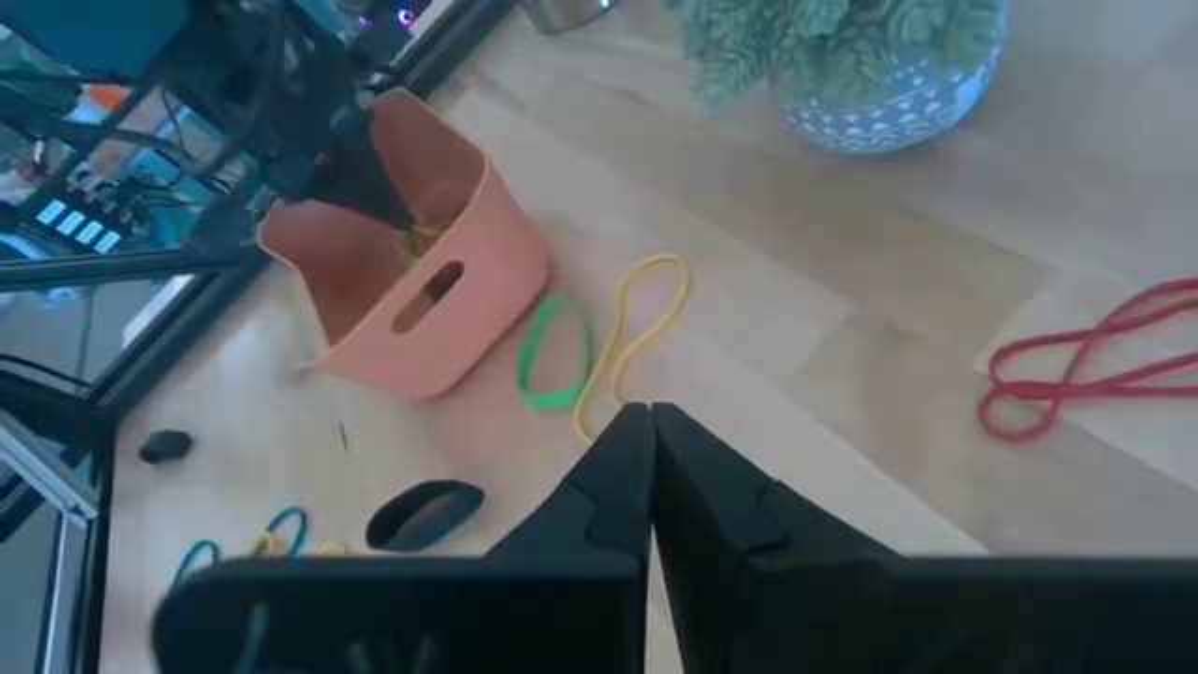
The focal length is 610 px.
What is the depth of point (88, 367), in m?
0.61
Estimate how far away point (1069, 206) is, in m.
0.22
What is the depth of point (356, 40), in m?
0.34
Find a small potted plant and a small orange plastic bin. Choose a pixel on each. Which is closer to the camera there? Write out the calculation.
Small potted plant: pixel (875, 66), depth ≈ 19.9 cm
Small orange plastic bin: pixel (409, 358), depth ≈ 31.6 cm
Depths: 19.9 < 31.6
Closer: small potted plant
